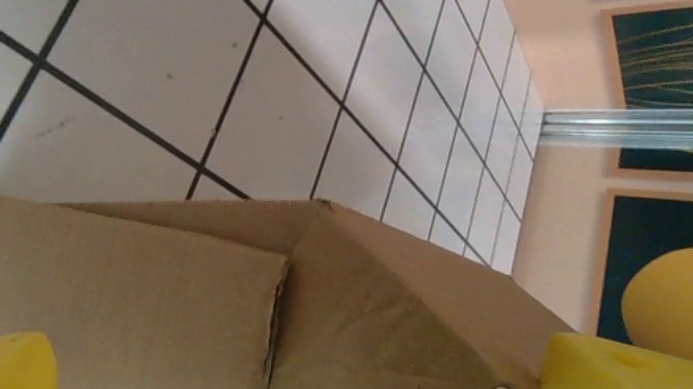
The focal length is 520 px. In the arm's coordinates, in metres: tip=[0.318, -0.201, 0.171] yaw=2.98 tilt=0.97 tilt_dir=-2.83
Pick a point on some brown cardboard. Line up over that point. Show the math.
Brown cardboard: at (138, 303)
Going straight down, the gripper lands at: (209, 328)
Error right in the picture ≈ 0.004 m
Error up in the picture ≈ -0.001 m
Picture right, in the arm's axes = (cos(yaw), sin(yaw)) = (cos(2.98), sin(2.98)) = (-0.987, 0.161)
Picture up, in the arm's axes = (-sin(yaw), cos(yaw)) = (-0.161, -0.987)
Move = error right · picture right + error up · picture up = 0.004 · (-0.987, 0.161) + (-0.001) · (-0.161, -0.987) = (-0.004, 0.002) m
New position = tip + move = (0.318, -0.201) + (-0.004, 0.002) = (0.314, -0.199) m
Distance to move = √((-0.004)² + 0.002²) = 0.004 m
Lined up already (within 0.02 m)? 0.004 < 0.02, so yes
